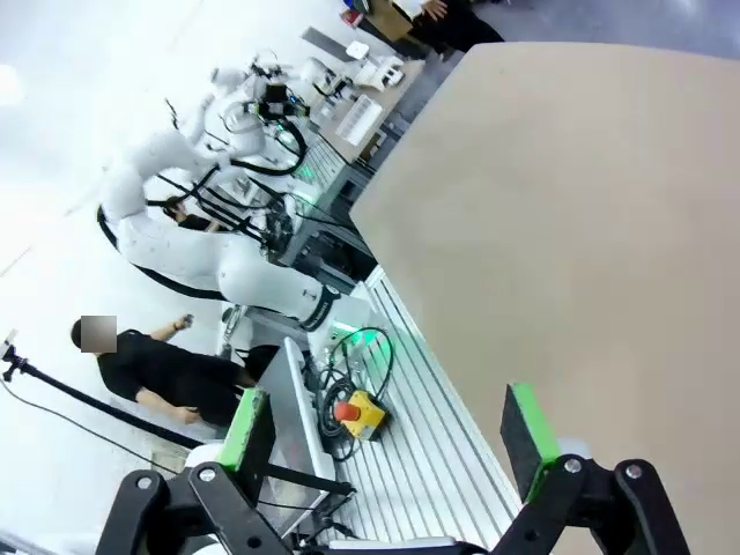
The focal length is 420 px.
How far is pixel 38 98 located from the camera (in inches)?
96.65

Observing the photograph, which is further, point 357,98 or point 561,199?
point 357,98

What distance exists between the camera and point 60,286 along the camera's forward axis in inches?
85.95

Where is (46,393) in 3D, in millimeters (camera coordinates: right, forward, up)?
(-1597, 1559, -533)

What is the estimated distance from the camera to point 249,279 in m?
0.924

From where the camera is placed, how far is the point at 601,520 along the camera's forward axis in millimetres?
90

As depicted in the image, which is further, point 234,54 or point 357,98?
point 234,54

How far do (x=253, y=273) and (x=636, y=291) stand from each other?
2.547ft

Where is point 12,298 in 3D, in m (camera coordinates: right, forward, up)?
(-2.123, 1.804, -0.080)

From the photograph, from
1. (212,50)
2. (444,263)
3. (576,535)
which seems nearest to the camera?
(576,535)

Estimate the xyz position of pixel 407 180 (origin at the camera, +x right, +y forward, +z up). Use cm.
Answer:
(8.3, 93.8, 24.0)

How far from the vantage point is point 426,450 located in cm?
72.4

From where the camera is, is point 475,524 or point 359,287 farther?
point 359,287

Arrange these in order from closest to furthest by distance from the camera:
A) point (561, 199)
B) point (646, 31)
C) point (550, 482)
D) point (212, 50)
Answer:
1. point (550, 482)
2. point (561, 199)
3. point (646, 31)
4. point (212, 50)

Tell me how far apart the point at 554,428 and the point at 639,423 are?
9.7cm

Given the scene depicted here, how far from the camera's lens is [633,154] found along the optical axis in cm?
44.6

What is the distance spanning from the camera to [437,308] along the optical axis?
0.647m

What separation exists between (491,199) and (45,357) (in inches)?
89.91

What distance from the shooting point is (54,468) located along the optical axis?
4.333ft

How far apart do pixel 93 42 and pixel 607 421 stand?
151.50 inches

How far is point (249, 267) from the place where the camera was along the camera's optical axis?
0.925 m

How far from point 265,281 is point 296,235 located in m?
1.017

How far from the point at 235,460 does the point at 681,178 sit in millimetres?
505
